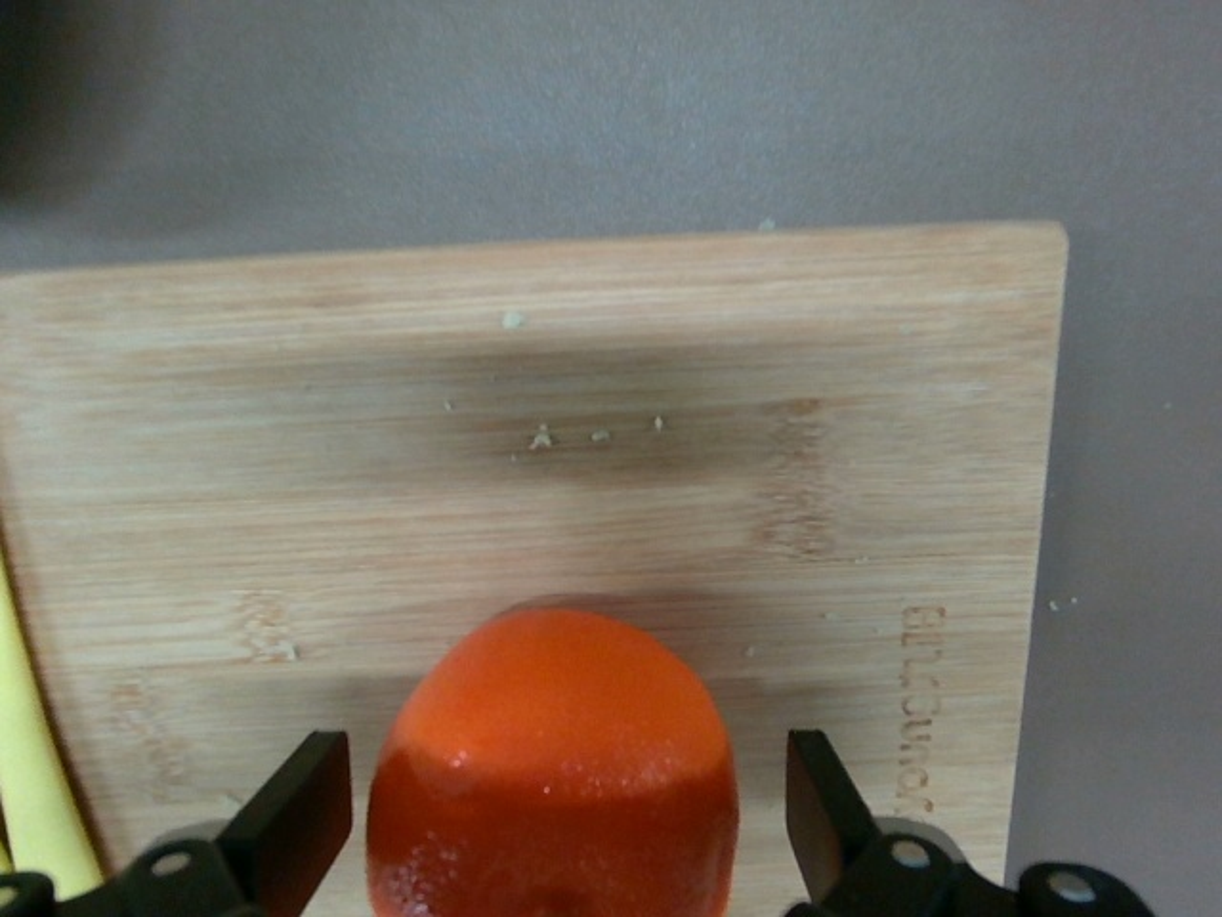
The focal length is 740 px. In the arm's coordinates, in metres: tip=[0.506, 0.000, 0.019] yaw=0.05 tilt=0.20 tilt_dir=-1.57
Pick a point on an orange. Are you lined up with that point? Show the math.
Orange: at (554, 765)
Going straight down, the gripper lands at: (574, 713)
Gap right in the image: about 0.001 m
Gap up in the image: about 0.024 m (measured parallel to the ground, though from here the point appears below the landing spot)
Image right, in the arm's axes = (cos(yaw), sin(yaw)) = (cos(0.05), sin(0.05)) = (0.999, 0.050)
Image up, in the arm's axes = (-sin(yaw), cos(yaw)) = (-0.050, 0.999)
Move = gap right * image right + gap up * image up = 0.001 * (0.999, 0.050) + 0.024 * (-0.050, 0.999) = (0.000, 0.024) m
Target = tip + move = (0.506, 0.000) + (0.000, 0.024) = (0.506, 0.024) m
Distance to move = sqrt(0.000^2 + 0.024^2) = 0.024 m
Lined up (within 0.02 m)? 0.024 >= 0.02, so no
